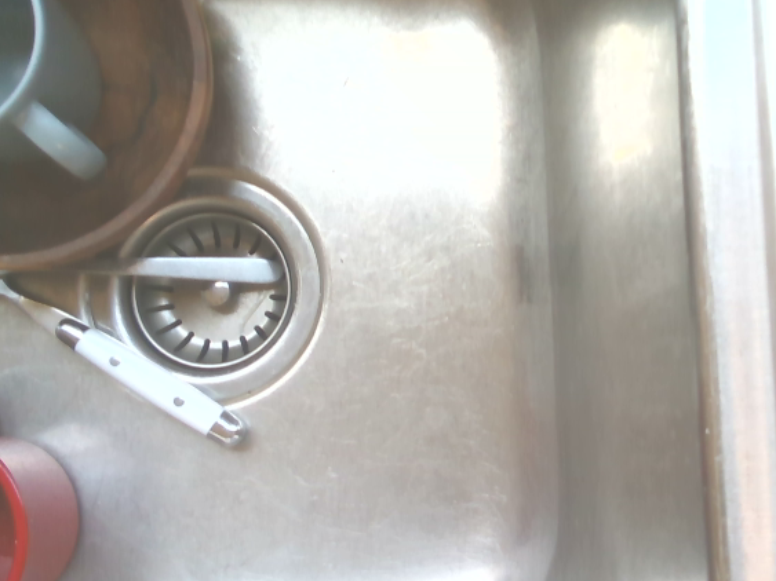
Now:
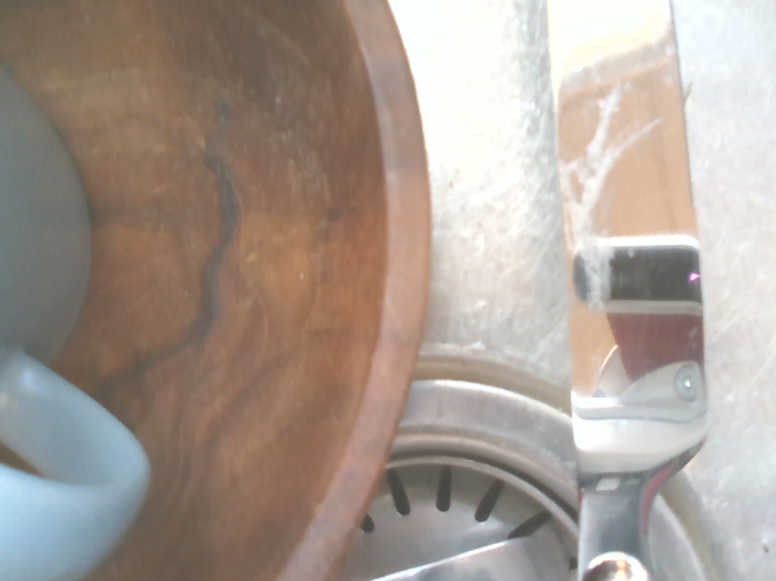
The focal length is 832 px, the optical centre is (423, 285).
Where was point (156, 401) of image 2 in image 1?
[112, 161]
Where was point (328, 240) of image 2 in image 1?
[184, 106]
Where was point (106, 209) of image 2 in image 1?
[105, 84]
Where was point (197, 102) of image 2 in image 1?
[146, 47]
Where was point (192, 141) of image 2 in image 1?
[142, 62]
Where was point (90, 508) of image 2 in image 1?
[85, 153]
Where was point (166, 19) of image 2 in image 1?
[138, 14]
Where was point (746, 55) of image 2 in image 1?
[372, 66]
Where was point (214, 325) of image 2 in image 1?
[139, 135]
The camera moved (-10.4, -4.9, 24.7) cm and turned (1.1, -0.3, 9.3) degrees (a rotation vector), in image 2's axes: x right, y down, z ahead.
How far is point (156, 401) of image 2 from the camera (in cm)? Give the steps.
Match in image 1: (112, 161)
Lens distortion: small
Without the rotation = (112, 161) rotated by (-1.1, 0.3, -9.3) degrees = (103, 229)
Disparity in y = 229 - 401 = -172 px
Pixels from centre = 229 - 285 = -56 px
Depth = (focal length * move down - pixels from centre * move ahead) / disparity = (832 * (-4.9) - (-56) * 24.7) / (-172) = (-4076.8 - (-1383.2)) / (-172) = -2693.6 / (-172) = 15.7 cm
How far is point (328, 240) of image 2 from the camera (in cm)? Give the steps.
Match in image 1: (184, 106)
Lens distortion: small
Without the rotation = (184, 106) rotated by (-1.1, 0.3, -9.3) degrees = (165, 163)
Disparity in x = 165 - 328 = -163 px
Pixels from centre = 165 - 423 = -258 px
Depth = (focal length * move right - pixels from centre * move ahead) / disparity = (832 * (-10.4) - (-258) * 24.7) / (-163) = (-8652.8 - (-6372.6)) / (-163) = -2280.2 / (-163) = 14.0 cm
